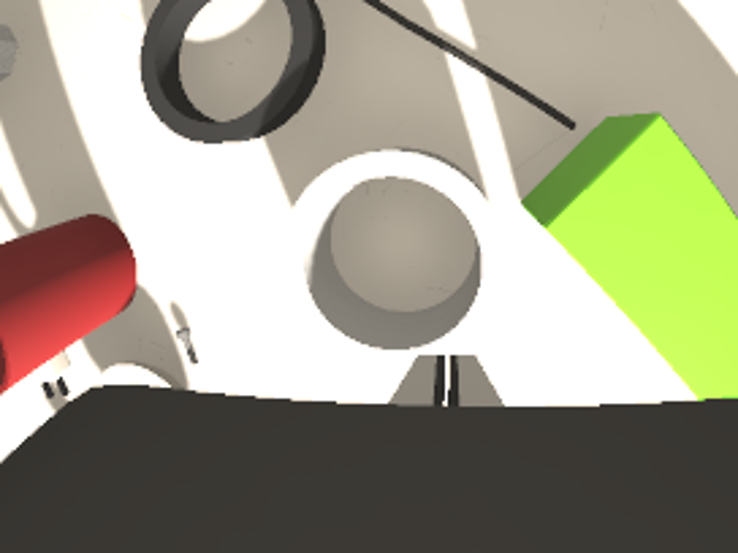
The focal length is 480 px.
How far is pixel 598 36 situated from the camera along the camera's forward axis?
0.642 ft

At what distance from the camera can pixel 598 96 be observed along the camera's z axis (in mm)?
205

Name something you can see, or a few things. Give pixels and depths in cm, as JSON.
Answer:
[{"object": "block", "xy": [676, 261], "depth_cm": 15.7}, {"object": "mug", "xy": [31, 299], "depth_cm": 18.9}, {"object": "nut", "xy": [1, 55], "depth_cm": 23.7}]

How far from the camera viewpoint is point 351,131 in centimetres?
23.2

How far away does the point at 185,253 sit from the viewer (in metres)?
0.267

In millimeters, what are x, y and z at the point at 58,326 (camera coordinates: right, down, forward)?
(-160, 23, 207)

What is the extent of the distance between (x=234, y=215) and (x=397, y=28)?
13.0 cm

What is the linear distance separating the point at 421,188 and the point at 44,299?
0.648 ft

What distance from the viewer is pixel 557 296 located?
238mm

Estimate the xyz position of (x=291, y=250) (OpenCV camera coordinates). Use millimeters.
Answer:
(-33, -11, 204)

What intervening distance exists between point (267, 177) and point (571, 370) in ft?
0.652

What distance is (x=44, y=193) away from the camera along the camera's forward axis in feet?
0.900

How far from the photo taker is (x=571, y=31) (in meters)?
0.198

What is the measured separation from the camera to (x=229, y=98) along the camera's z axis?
0.777ft
